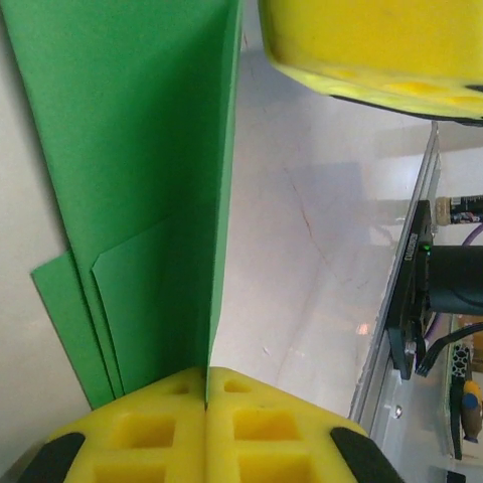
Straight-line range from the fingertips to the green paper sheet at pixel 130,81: 7.0 centimeters.
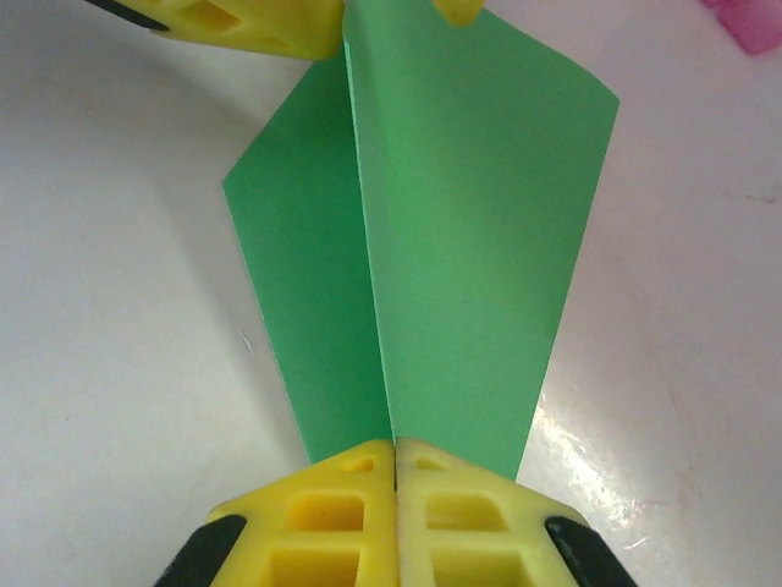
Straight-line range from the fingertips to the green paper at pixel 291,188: 7.5 centimeters.
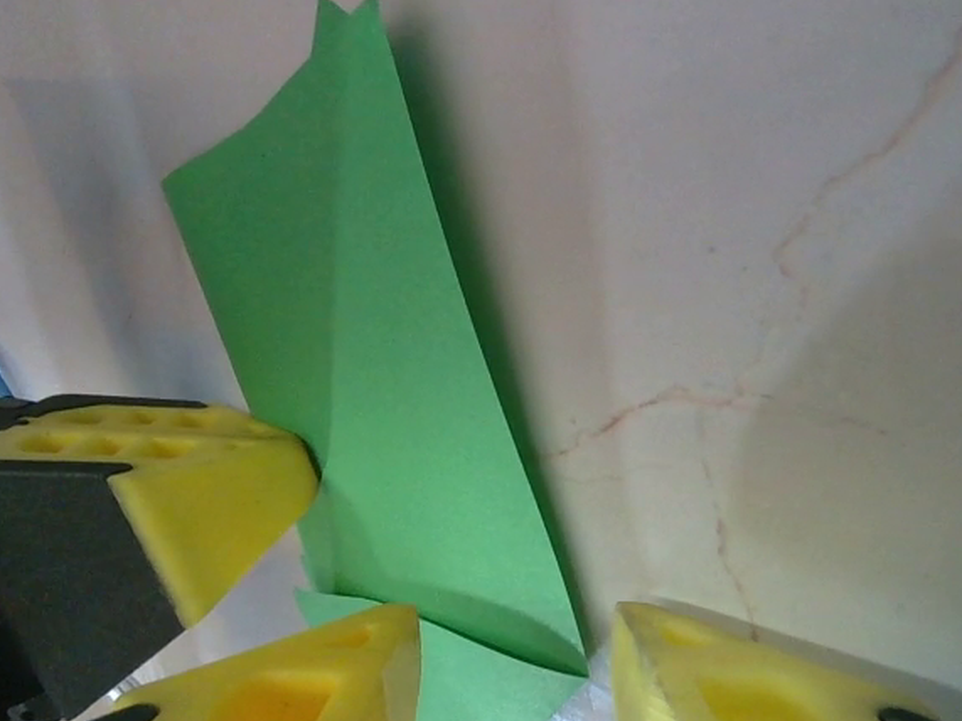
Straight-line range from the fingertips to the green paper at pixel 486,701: 4.8 centimeters.
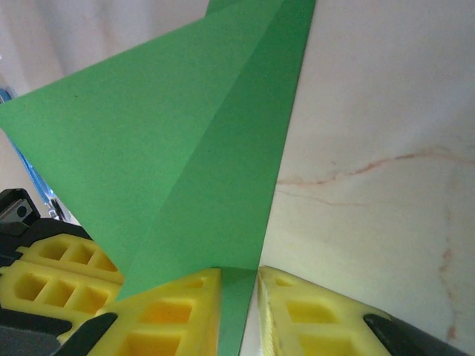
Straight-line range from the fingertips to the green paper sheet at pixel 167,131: 5.3 centimeters.
